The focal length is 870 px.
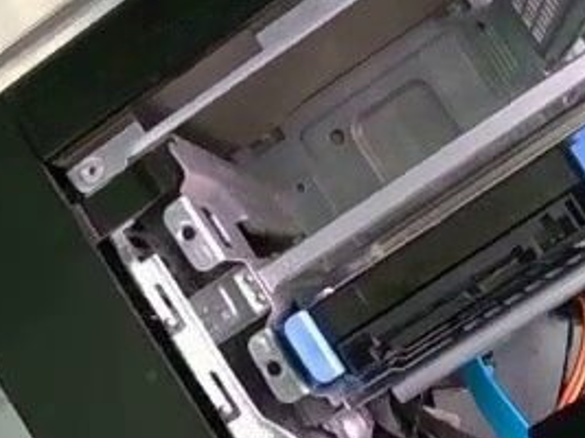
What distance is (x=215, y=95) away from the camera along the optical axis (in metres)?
0.19

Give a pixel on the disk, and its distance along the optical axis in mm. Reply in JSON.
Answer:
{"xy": [476, 277], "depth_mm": 194}

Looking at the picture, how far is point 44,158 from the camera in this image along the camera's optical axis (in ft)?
0.62

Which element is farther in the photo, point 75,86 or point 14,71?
point 14,71

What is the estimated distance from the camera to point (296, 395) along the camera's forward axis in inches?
7.63

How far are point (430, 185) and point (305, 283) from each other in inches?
1.45

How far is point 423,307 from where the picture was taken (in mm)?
195

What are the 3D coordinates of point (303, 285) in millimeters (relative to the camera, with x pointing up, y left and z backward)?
(-16, -3, -203)

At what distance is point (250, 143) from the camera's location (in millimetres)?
345

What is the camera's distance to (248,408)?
18.6 centimetres

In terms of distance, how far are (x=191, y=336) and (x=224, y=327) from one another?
0.01m

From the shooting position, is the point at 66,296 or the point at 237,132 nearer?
the point at 66,296

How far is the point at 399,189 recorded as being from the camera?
19.6 centimetres

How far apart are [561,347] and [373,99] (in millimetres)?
122

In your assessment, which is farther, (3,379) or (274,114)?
(274,114)

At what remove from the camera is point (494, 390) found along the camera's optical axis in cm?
23.7

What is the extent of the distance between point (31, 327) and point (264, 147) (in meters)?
0.18

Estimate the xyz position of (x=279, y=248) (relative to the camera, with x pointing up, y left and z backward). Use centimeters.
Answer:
(-1.0, 0.4, -28.2)
